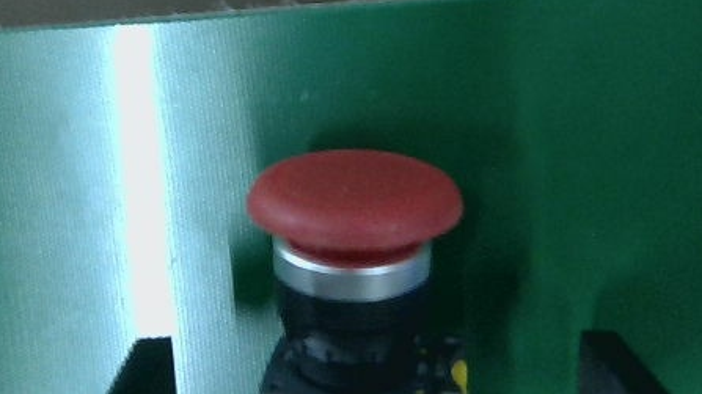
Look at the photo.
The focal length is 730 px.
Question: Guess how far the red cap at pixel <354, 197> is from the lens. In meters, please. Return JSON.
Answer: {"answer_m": 0.135}

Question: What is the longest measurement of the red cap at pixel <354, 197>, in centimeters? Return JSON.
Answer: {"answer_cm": 4.1}

